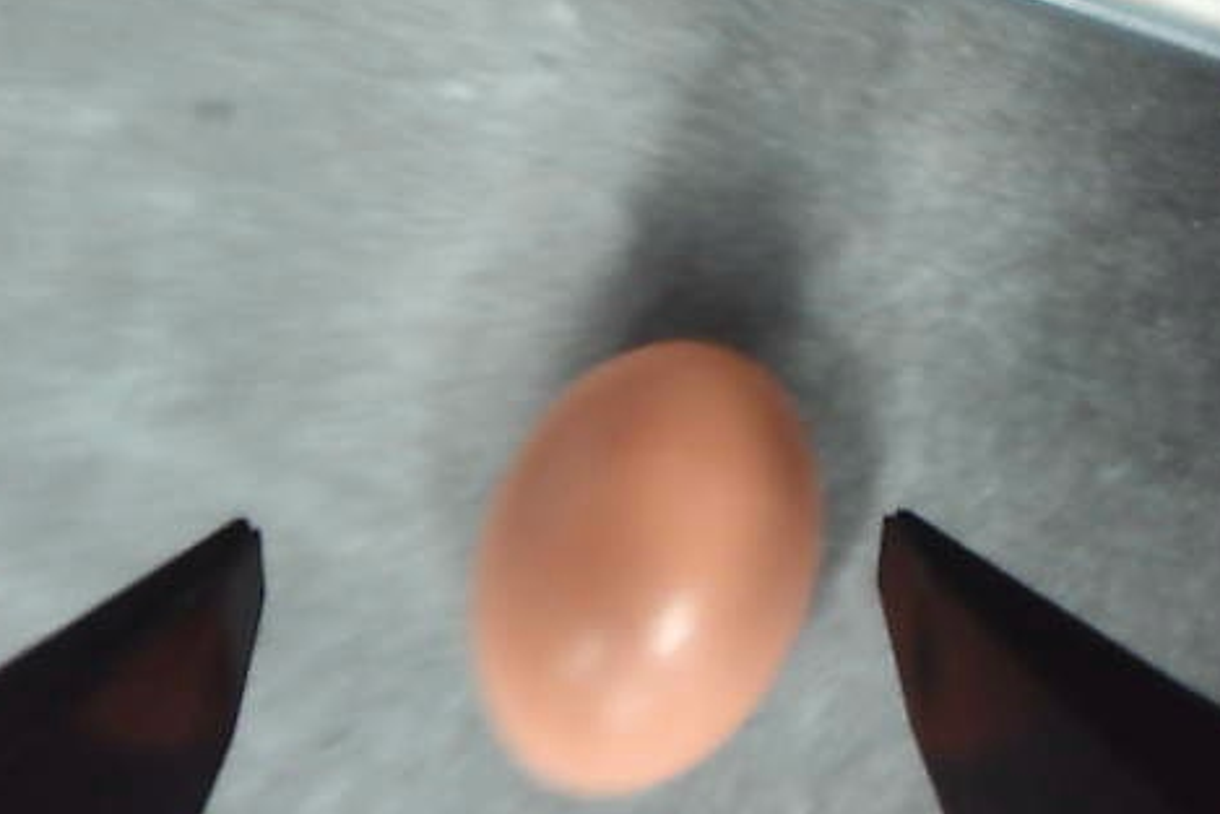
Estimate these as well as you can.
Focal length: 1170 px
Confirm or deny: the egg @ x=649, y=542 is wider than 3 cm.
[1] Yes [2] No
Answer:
1
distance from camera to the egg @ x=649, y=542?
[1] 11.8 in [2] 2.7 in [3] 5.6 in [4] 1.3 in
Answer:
3
